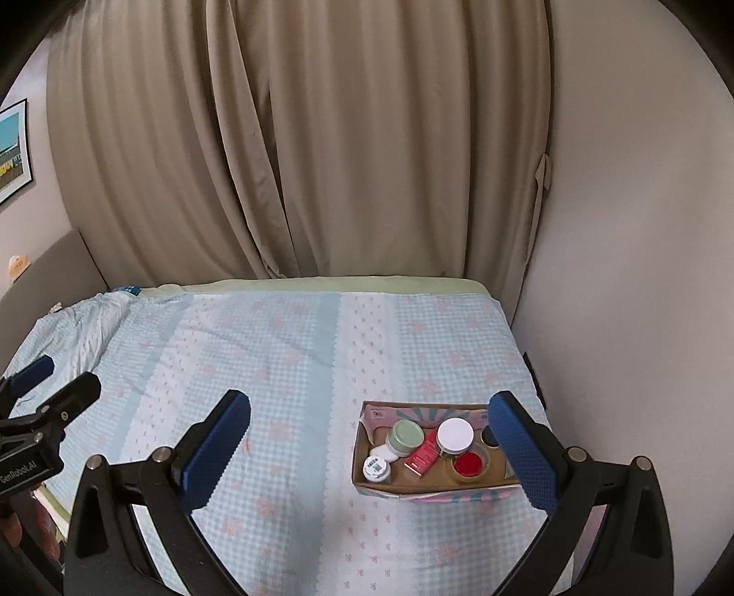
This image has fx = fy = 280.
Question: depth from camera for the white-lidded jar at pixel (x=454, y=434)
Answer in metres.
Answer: 0.446

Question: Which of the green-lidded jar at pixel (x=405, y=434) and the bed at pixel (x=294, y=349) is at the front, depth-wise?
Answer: green-lidded jar

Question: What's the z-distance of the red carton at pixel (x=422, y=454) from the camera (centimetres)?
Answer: 47.2

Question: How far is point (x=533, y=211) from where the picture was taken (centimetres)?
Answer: 71.7

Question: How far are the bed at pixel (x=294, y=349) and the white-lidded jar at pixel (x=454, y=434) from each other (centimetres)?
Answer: 46.9

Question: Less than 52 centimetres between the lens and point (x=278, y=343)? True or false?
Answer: false

